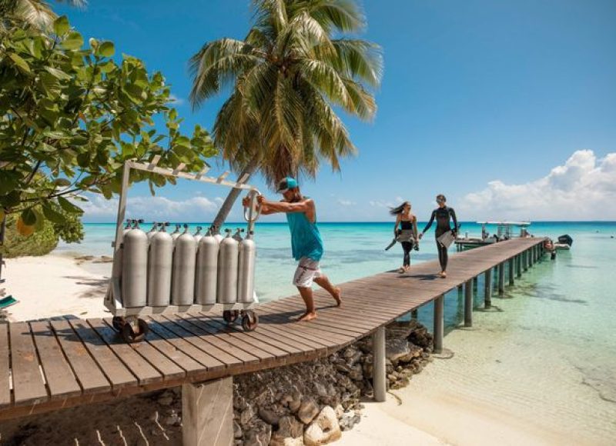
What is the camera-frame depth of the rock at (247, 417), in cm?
462.1
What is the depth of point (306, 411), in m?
4.949
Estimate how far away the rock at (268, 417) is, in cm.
476.2
